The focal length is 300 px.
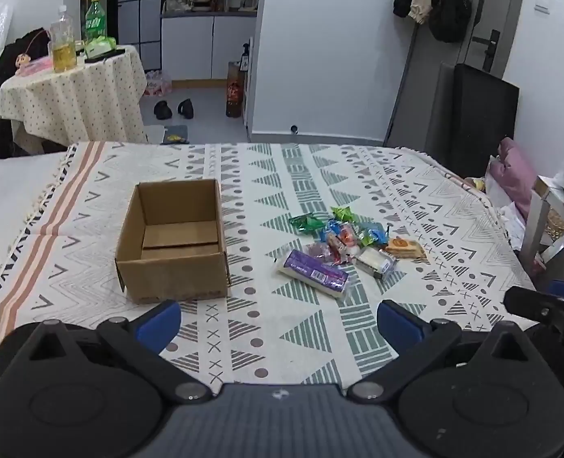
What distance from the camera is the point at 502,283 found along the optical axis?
515 millimetres

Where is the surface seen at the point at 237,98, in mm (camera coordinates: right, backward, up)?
(-318, -2014, 938)

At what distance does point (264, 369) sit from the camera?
0.379m

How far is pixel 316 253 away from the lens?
534mm

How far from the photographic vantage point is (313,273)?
48.1 cm

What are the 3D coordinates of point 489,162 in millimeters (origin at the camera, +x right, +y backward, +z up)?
(749, -886, 240)

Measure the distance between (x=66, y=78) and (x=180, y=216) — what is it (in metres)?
0.642

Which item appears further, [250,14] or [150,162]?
[250,14]

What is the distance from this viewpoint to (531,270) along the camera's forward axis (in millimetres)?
664

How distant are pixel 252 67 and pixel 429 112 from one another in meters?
1.075

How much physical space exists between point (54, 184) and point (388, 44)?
5.979ft

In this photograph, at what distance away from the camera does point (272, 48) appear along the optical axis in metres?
1.464

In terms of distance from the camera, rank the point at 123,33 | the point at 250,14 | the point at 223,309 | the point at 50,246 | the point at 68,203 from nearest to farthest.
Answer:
the point at 223,309 < the point at 50,246 < the point at 68,203 < the point at 250,14 < the point at 123,33

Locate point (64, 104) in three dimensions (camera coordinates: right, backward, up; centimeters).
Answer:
(-67.8, -70.3, 39.0)

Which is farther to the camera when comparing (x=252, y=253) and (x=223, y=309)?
(x=252, y=253)

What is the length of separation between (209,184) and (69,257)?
0.316 meters

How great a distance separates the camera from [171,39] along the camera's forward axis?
7.386 feet

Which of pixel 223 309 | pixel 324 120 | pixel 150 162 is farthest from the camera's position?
pixel 324 120

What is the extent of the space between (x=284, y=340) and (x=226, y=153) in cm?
56.8

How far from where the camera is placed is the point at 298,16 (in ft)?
4.408

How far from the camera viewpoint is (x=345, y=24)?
1.400 metres

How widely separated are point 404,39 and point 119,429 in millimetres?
2028
